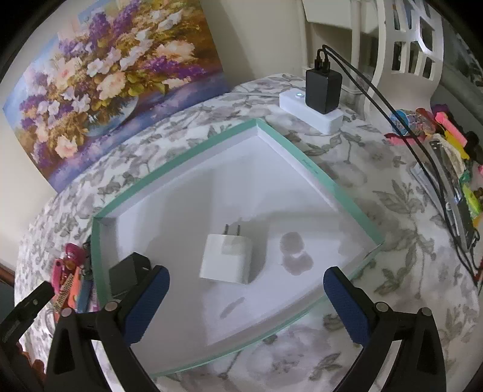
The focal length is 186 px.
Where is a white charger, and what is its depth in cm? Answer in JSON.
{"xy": [227, 260], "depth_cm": 15.4}
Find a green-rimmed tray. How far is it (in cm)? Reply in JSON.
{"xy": [178, 169], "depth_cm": 24.5}
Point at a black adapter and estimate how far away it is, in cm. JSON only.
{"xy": [323, 90], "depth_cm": 20.0}
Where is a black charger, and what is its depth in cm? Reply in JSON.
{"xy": [125, 276], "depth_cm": 16.0}
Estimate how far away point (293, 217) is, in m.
0.193
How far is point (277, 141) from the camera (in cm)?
23.2
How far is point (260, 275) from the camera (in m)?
0.170
